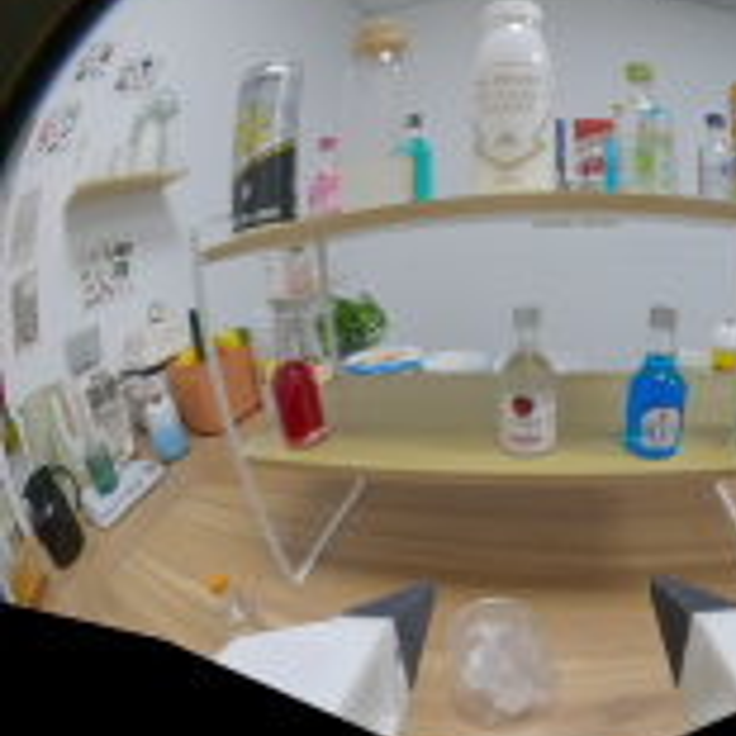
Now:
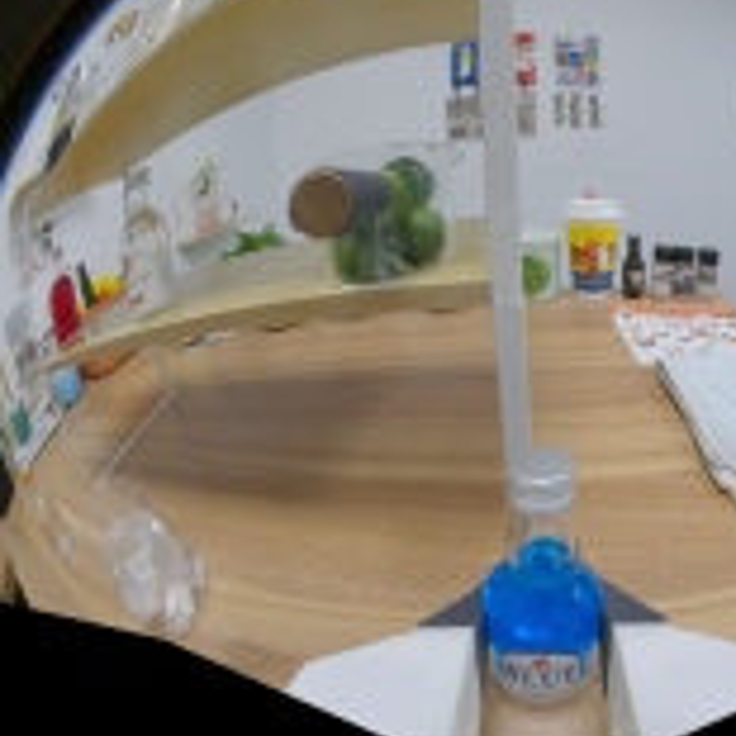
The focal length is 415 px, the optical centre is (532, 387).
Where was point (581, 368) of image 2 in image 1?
out of view
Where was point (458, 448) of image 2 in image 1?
[703, 539]
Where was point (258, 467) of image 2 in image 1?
[543, 563]
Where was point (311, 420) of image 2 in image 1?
[566, 520]
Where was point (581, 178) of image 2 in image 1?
[657, 267]
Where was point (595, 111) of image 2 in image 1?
hidden
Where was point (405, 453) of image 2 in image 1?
[668, 545]
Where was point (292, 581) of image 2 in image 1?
[637, 646]
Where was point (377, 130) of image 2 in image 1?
hidden
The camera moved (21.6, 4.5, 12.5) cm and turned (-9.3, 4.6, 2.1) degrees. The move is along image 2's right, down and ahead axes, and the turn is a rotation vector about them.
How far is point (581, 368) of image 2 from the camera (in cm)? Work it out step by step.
Match in image 1: out of view, so can't triangulate
Depth by eye ≈ 42.9 cm
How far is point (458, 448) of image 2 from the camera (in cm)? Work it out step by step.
Match in image 1: (703, 539)
Lens distortion: too large to triangulate
Depth by eye ≈ 31.8 cm
